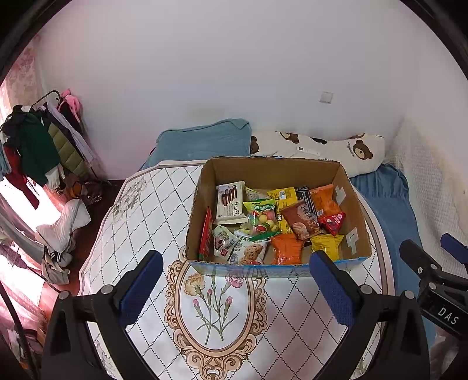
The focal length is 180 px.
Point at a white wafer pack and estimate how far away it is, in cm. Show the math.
Position in the image: (229, 201)
Opposite edges: (217, 203), (242, 201)
Size in pixels = sqrt((242 - 217)^2 + (203 - 201)^2) = 25 px
Actual size: about 6.6 cm
Distance from the camera = focal length * actual size / size in pixels = 180 * 6.6 / 25 = 47.5 cm
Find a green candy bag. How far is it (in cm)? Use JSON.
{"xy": [260, 216], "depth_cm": 40.9}
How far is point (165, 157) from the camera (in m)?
1.17
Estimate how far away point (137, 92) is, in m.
1.04
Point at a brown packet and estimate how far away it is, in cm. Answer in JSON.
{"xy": [301, 219], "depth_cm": 39.8}
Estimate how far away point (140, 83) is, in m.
0.98
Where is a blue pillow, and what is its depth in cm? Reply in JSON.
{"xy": [204, 140], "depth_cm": 121.8}
